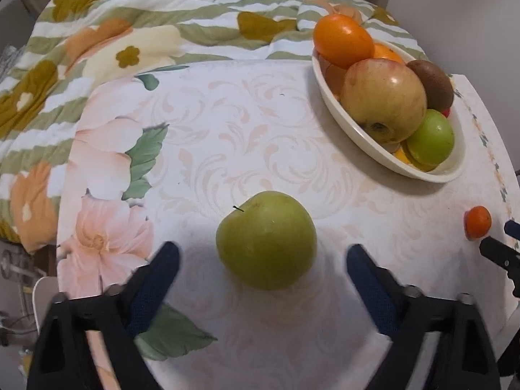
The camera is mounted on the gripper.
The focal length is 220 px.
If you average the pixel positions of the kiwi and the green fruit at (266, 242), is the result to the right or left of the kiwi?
Left.

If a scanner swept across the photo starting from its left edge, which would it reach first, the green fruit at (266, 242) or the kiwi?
The green fruit.

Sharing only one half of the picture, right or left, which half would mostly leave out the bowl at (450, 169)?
Left.

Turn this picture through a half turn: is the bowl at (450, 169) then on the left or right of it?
Left.

